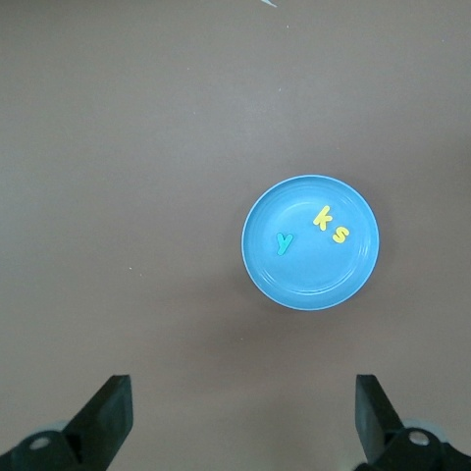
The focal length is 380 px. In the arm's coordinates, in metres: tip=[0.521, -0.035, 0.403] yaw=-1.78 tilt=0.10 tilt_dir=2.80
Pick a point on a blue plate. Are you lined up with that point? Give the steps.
Blue plate: pixel (310, 235)
Going straight down, the gripper lands at: (265, 231)
Error right in the picture ~ 0.067 m
Error up in the picture ~ -0.006 m
Picture right, in the arm's axes = (cos(yaw), sin(yaw)) = (cos(-1.78), sin(-1.78)) = (-0.208, -0.978)
Picture up, in the arm's axes = (-sin(yaw), cos(yaw)) = (0.978, -0.208)
Move = error right * picture right + error up * picture up = 0.067 * (-0.208, -0.978) + (-0.006) * (0.978, -0.208) = (-0.020, -0.064) m
New position = tip + move = (0.521, -0.035) + (-0.020, -0.064) = (0.501, -0.099) m
Distance to move = sqrt((-0.020)**2 + (-0.064)**2) = 0.067 m
Lined up (within 0.02 m)? 0.067 >= 0.02, so no
